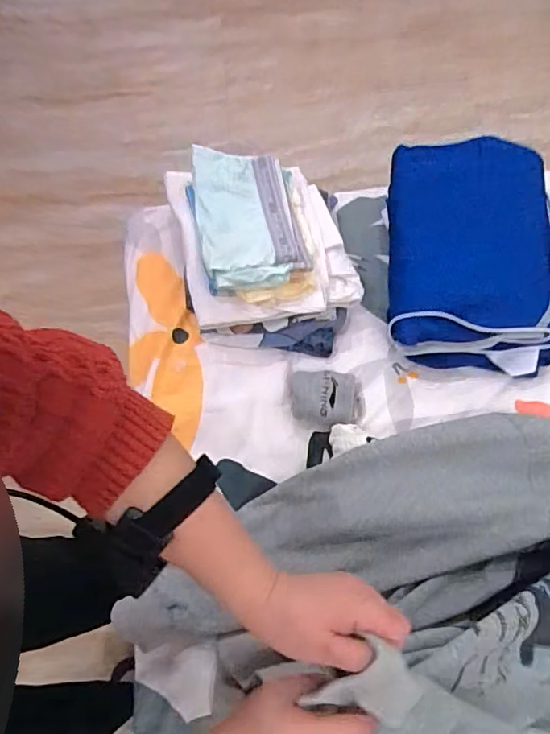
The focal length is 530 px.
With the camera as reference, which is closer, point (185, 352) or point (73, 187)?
point (185, 352)

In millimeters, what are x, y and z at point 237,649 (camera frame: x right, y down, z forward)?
(-41, 315, 576)

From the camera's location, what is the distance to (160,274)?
781 mm

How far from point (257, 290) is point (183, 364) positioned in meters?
0.154

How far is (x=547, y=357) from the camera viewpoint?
714 millimetres

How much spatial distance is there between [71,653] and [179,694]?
0.671 m

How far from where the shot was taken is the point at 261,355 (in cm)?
76.1

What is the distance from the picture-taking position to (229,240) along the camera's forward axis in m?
0.702

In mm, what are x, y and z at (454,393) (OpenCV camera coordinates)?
(252, 37, 717)

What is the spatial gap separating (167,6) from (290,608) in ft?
8.058

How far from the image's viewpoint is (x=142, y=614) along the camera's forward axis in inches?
23.47

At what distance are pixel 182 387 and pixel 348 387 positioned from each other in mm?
226

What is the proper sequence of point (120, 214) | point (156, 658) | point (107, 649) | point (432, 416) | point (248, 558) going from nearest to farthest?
point (248, 558) < point (156, 658) < point (432, 416) < point (107, 649) < point (120, 214)

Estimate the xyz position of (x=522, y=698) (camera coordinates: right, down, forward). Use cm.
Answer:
(23.3, 31.3, 45.9)

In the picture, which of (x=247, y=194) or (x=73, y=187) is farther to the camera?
(x=73, y=187)

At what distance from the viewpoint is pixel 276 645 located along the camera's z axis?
0.347m

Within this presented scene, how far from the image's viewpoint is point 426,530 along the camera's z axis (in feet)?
2.019

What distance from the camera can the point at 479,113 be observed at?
6.011 feet

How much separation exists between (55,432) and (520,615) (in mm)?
409

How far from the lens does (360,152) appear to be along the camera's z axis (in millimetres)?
1766

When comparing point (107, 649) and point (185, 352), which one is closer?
point (185, 352)

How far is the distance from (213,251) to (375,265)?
0.885 feet

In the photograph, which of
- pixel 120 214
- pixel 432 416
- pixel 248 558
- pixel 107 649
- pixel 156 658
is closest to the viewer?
pixel 248 558
